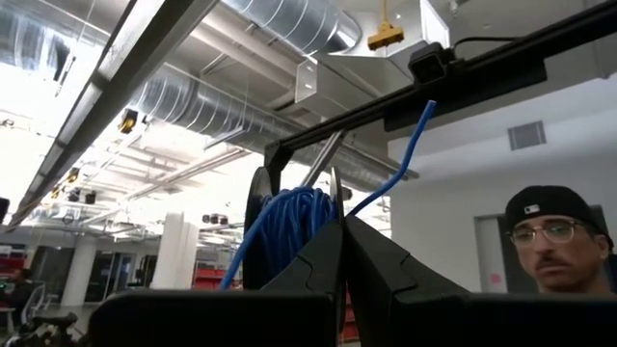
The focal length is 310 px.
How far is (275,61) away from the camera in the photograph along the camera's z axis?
7.786 ft

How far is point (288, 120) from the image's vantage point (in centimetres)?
329.9

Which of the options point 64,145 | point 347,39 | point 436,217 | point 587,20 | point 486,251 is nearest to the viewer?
point 587,20

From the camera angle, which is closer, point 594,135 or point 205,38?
point 205,38

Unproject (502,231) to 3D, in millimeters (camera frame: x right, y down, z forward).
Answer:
(1918, 555, 3087)

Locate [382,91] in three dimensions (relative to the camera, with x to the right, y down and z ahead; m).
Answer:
(0.466, -0.552, 2.022)

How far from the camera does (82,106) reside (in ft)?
5.97

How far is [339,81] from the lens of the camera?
76.37 inches

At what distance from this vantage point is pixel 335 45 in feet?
5.51

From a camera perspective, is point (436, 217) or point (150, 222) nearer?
point (436, 217)

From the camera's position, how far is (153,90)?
233.7cm

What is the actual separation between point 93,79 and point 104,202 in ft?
12.66

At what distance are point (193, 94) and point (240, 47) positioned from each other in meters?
0.58

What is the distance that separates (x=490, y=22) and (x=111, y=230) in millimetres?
5271

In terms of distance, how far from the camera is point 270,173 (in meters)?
0.77

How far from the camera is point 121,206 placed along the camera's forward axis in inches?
185.81

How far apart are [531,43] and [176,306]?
50.5 centimetres
